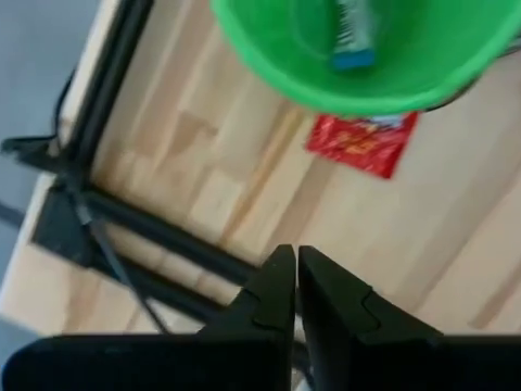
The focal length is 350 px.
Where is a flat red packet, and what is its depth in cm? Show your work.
Location: (361, 139)
Endpoints: (318, 116), (405, 147)
Size in pixels = √((405 − 318)² + (147 − 116)²) = 92 px
True size ≈ 8.2 cm
Distance from the camera = focal length × true size / size in pixels = 350 × 8.2 / 92 = 31.2 cm
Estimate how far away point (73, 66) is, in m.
1.112
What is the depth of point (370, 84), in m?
0.270
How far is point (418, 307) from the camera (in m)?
0.351
